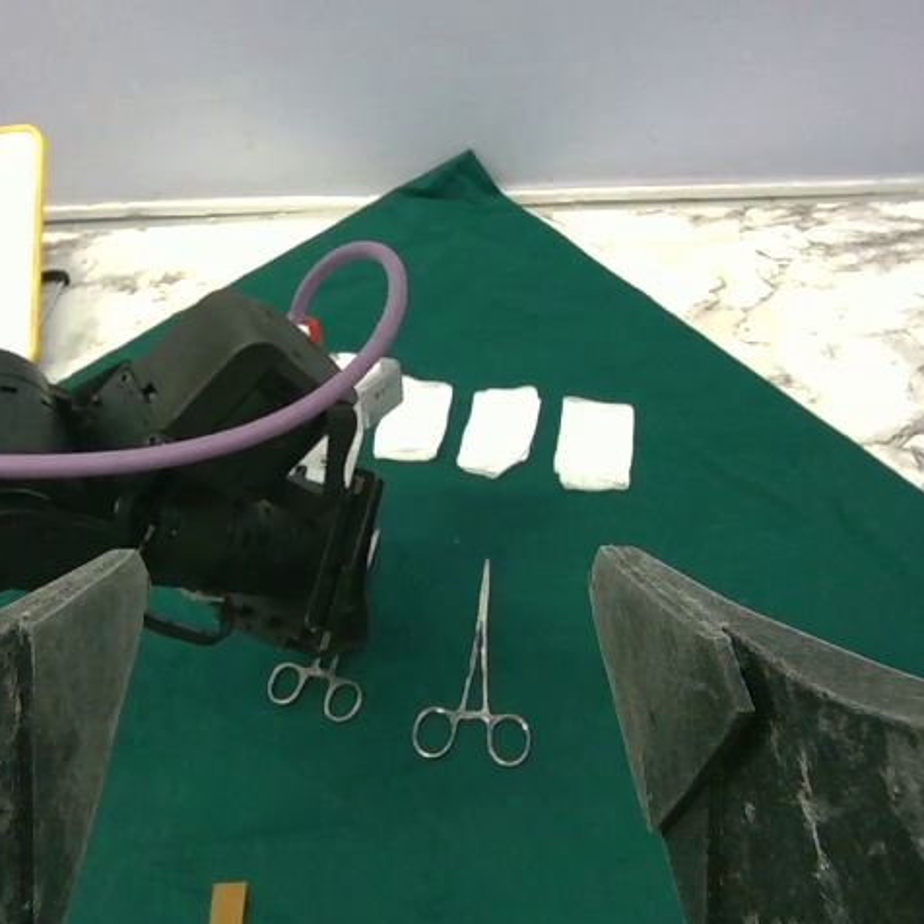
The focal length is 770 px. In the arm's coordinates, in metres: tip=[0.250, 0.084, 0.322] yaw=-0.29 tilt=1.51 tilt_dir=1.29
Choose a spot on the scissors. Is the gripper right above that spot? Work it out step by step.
Scissors: pixel (461, 713)
Where the gripper would land: (499, 849)
Gap right in the image ≈ -0.015 m
Gap up in the image ≈ 0.071 m
Image right, in the arm's axes = (cos(yaw), sin(yaw)) = (cos(-0.29), sin(-0.29)) = (0.958, -0.286)
Image up, in the arm's axes = (-sin(yaw), cos(yaw)) = (0.286, 0.958)
Move = gap right × image right + gap up × image up = -0.015 × (0.958, -0.286) + 0.071 × (0.286, 0.958) = (0.006, 0.072) m
Goal = tip + move = (0.250, 0.084) + (0.006, 0.072) = (0.256, 0.156) m
Distance to move = √(0.006² + 0.072²) = 0.072 m
Lined up (within 0.02 m)? 0.072 ≥ 0.02, so no
